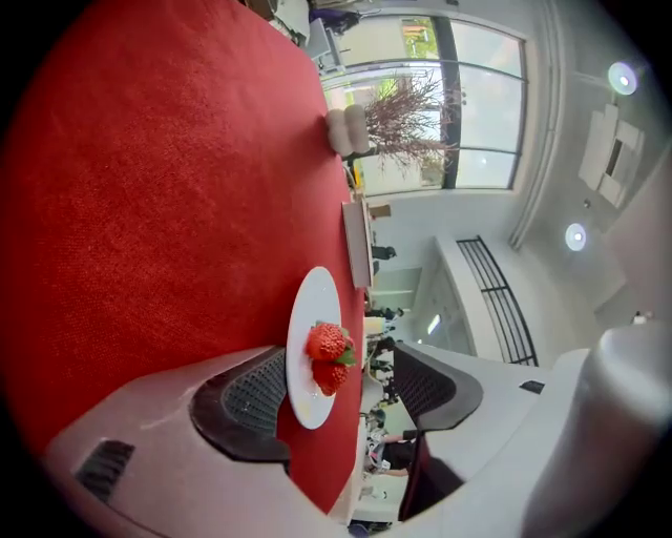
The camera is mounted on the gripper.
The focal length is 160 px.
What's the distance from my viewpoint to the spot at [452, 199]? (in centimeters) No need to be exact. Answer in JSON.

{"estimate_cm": 299}

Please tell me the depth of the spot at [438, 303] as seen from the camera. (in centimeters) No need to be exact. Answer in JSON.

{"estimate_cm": 435}

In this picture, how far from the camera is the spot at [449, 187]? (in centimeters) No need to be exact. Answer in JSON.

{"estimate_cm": 306}

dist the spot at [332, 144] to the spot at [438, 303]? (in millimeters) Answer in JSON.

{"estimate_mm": 5248}

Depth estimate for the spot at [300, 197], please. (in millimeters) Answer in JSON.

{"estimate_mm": 161}

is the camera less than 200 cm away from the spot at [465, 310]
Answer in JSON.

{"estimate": false}

